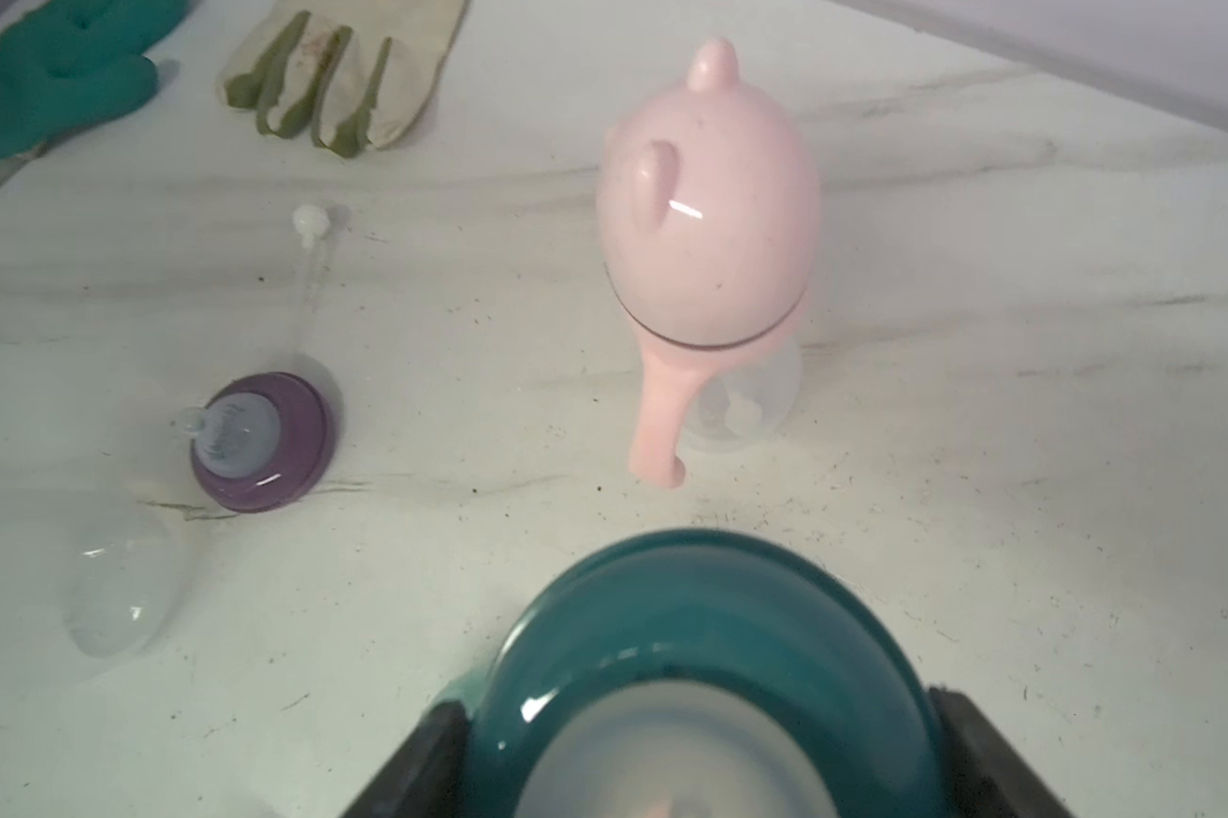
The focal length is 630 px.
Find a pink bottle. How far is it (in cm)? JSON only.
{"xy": [708, 175], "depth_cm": 15.9}
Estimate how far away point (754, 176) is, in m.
0.16
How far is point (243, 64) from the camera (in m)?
0.42
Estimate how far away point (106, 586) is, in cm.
31.5
